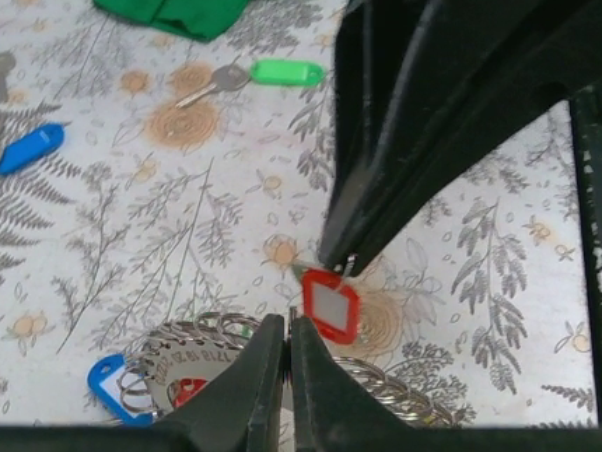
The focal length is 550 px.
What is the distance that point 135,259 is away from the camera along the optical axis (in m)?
0.283

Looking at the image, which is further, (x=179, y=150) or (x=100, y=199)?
(x=179, y=150)

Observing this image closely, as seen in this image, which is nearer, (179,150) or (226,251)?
(226,251)

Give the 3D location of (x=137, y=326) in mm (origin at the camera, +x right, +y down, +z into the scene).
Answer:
(-79, 49, 260)

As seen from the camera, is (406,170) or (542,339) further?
(542,339)

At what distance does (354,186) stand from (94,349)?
16.5 cm

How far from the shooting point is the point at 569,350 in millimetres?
245

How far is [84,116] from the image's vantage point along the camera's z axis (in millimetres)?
350

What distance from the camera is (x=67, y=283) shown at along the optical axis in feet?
0.906

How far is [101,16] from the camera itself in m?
0.414

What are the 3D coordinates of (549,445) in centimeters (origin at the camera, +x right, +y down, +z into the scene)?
(1.5, 1.4, 3.3)

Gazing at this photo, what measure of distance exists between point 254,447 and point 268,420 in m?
0.014

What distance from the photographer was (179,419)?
0.079 metres

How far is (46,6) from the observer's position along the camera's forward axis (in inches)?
16.71

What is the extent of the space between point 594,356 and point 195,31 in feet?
1.050

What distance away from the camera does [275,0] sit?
1.367 feet

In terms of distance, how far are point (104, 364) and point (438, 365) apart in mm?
153

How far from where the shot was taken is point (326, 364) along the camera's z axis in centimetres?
10.5

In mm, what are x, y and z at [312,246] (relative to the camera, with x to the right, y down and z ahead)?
(6, 11, 284)

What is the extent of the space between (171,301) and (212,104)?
0.142 m

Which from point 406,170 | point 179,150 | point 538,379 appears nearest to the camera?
point 406,170

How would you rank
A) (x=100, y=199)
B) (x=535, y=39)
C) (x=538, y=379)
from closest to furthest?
1. (x=535, y=39)
2. (x=538, y=379)
3. (x=100, y=199)

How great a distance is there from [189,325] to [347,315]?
5.1 centimetres
